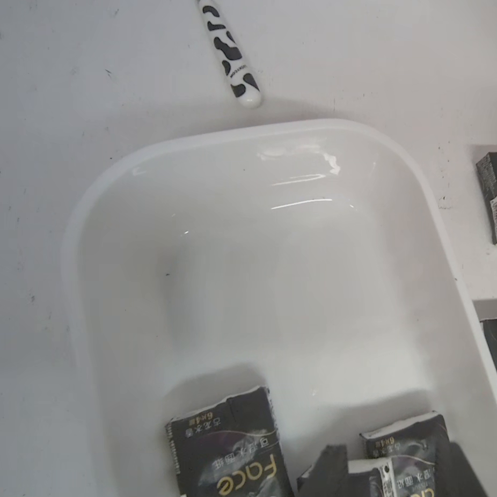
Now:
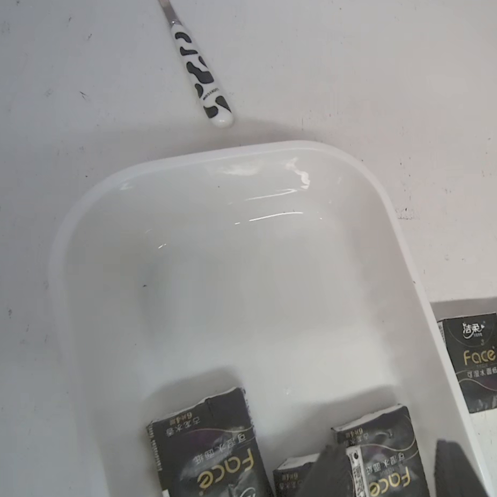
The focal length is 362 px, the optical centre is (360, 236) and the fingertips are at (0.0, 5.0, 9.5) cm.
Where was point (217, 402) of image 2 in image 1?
[239, 402]
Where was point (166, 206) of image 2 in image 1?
[188, 191]
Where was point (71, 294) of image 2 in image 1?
[83, 285]
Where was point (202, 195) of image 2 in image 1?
[226, 179]
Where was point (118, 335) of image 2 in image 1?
[138, 327]
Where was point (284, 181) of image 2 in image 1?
[313, 165]
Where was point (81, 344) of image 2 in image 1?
[93, 340]
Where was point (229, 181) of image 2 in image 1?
[255, 164]
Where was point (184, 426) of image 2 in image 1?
[204, 427]
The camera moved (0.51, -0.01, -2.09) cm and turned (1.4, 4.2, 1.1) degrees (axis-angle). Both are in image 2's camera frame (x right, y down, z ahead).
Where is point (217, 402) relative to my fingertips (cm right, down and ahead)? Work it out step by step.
Same point in image 1: (239, 402)
Lens distortion: small, but non-square pixels can throw off triangulation
Estimated depth ≈ 20.5 cm
Right of the camera ≈ -8.2 cm
Down from the camera ≈ 8.8 cm
Offset = (right, down, depth) − fingertips = (-8.2, 8.8, 20.5) − (0.0, 5.0, 9.5) = (-8.2, 3.8, 11.0) cm
Between the fingers? no
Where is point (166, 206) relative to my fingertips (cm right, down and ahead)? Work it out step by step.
Same point in image 1: (188, 191)
Lens distortion: small
Corrected for the turn = (188, 191) rotated by (-1.4, -4.2, -1.1) degrees = (154, 202)
Shift in x = 154 − 166 = -12 px
Pixels from centre = 154 − 360 = -206 px
Depth = (focal length × move right − pixels from centre × move ahead) / shift = (362 × 0.51 − (-206) × (-2.09)) / (-12) = (184.62 − 430.54) / (-12) = -245.92 / (-12) = 20.5 cm
Right of the camera ≈ -11.1 cm
Down from the camera ≈ -1.6 cm
Offset = (right, down, depth) − fingertips = (-11.1, -1.6, 20.5) − (0.0, 5.0, 9.5) = (-11.1, -6.6, 11.0) cm
Between the fingers? no
